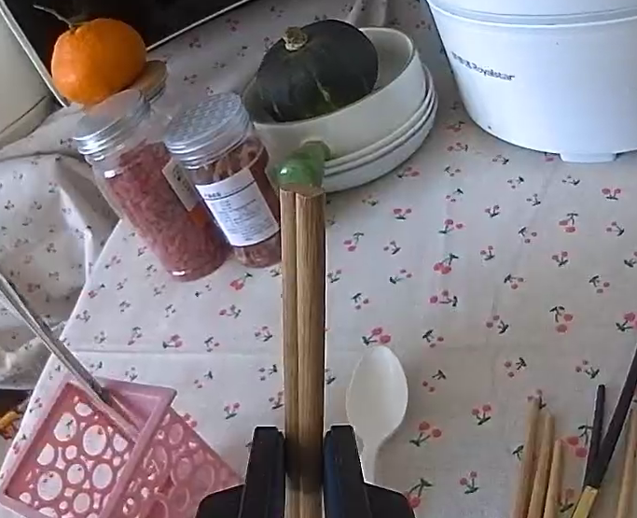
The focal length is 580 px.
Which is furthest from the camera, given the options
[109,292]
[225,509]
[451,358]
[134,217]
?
[109,292]

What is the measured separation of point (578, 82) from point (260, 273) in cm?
25.9

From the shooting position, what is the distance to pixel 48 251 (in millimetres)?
642

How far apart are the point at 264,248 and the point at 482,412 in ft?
0.657

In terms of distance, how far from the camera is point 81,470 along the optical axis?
26.1 centimetres

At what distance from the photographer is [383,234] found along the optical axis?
40.1cm

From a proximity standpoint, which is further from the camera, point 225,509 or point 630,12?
point 630,12

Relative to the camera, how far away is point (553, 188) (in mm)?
376

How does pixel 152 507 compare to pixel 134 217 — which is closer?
pixel 152 507

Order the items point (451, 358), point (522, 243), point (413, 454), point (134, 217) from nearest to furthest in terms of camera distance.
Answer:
point (413, 454) < point (451, 358) < point (522, 243) < point (134, 217)

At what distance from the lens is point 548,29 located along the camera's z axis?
0.308 m

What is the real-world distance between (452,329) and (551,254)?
3.17 inches

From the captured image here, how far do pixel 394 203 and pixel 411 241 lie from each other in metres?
0.045

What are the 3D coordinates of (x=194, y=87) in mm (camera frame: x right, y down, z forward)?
(-134, -189, 600)

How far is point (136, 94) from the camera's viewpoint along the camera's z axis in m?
0.367

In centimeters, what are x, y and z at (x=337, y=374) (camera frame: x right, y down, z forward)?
(1.1, 6.8, 33.2)

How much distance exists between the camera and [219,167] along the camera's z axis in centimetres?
36.9

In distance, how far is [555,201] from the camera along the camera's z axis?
0.366 m

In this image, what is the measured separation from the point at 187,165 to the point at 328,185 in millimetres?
113

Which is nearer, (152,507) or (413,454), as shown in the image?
(152,507)

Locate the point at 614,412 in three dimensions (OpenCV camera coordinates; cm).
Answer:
(14.6, 7.3, 25.0)

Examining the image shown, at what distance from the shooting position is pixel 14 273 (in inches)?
25.41

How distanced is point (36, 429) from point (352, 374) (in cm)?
17.7
